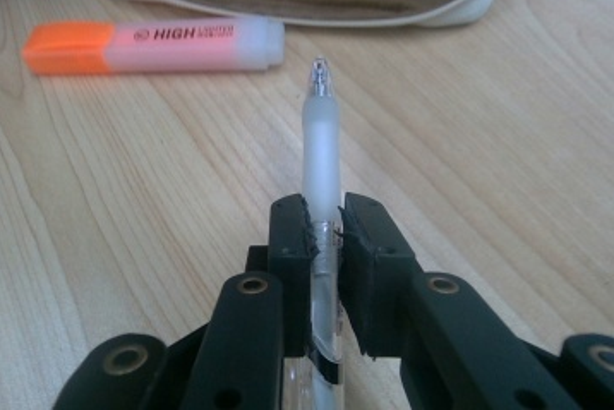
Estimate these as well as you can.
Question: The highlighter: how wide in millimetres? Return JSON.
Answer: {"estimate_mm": 22}

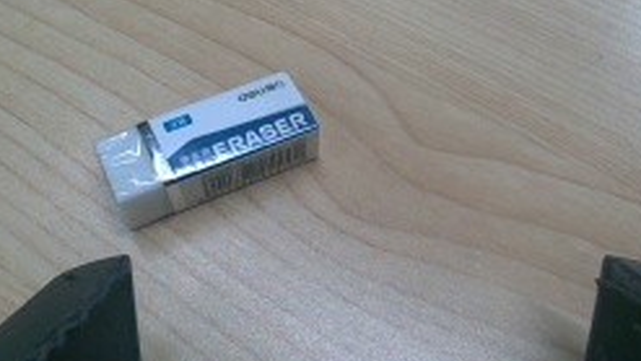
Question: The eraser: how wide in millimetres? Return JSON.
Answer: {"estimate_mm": 19}

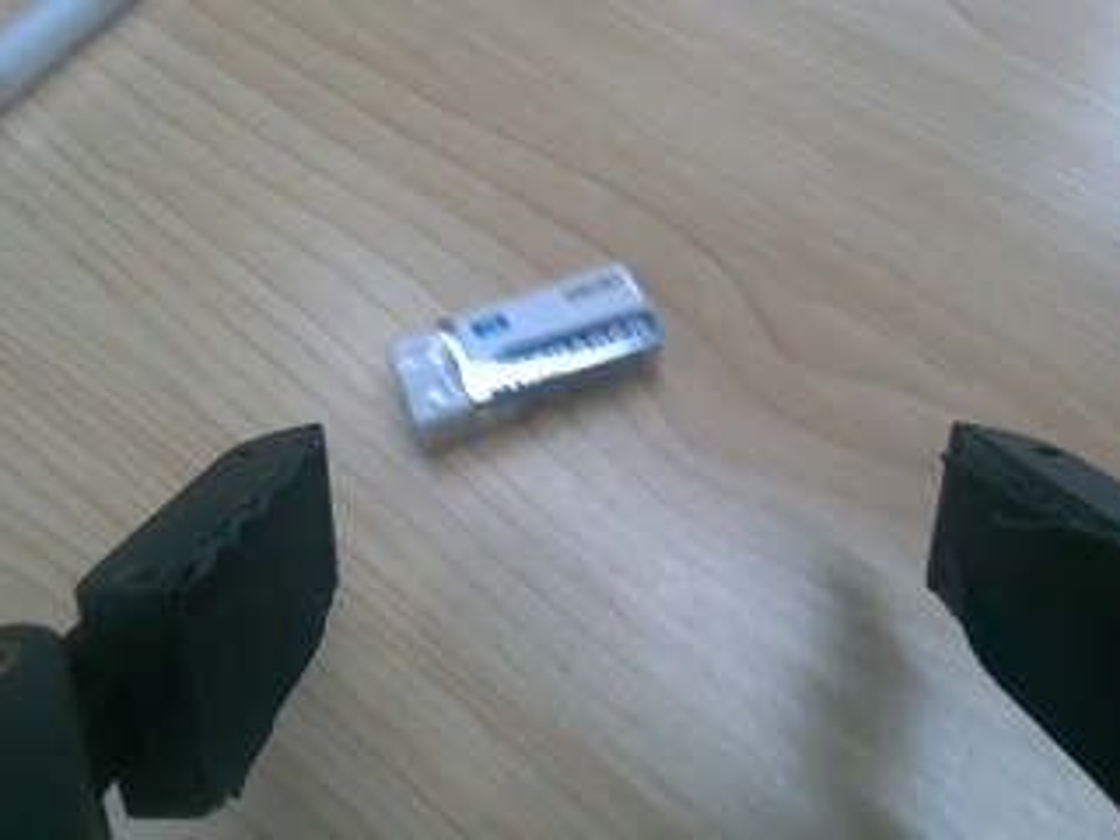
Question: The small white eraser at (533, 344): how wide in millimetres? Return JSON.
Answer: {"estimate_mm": 18}

